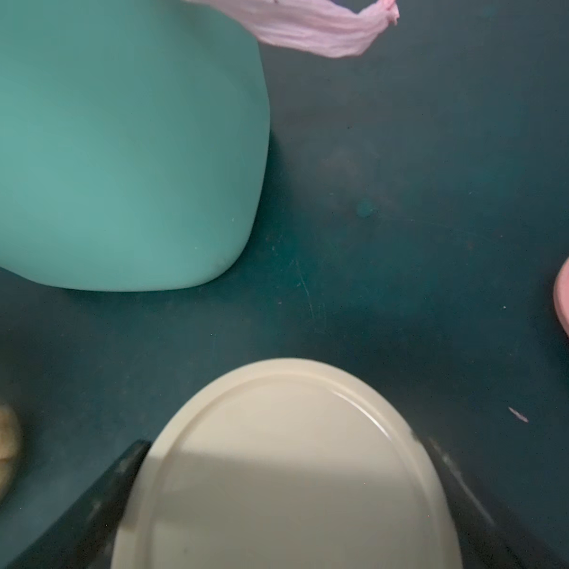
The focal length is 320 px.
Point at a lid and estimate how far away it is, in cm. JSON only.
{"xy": [288, 472], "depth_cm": 8.3}
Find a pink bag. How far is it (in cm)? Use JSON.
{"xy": [316, 26], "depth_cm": 12.0}
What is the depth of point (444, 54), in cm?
27.0
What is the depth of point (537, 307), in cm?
17.1
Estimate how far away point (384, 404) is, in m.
0.09
